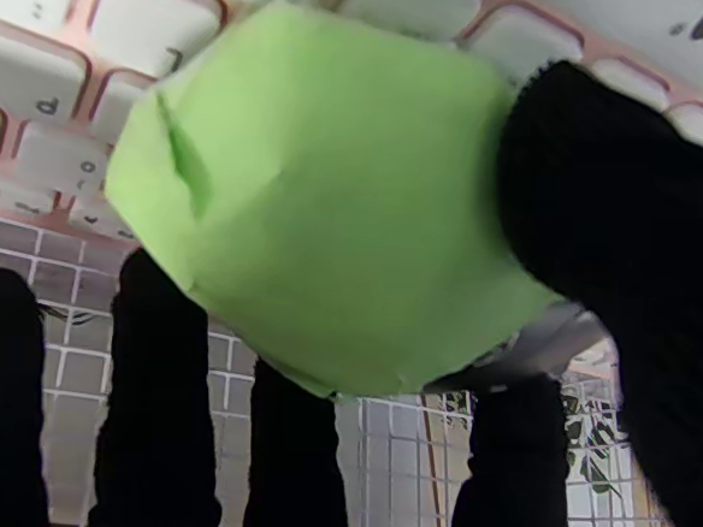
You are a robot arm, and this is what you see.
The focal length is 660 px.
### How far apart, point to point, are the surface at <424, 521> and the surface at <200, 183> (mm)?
approximately 393 mm

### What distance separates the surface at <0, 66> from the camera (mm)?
approximately 102 mm

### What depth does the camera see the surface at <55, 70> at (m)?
approximately 0.102 m

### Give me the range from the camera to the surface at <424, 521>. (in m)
approximately 0.429 m

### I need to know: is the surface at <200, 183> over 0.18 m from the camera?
nope

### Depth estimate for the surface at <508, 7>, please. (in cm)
approximately 9.2 cm

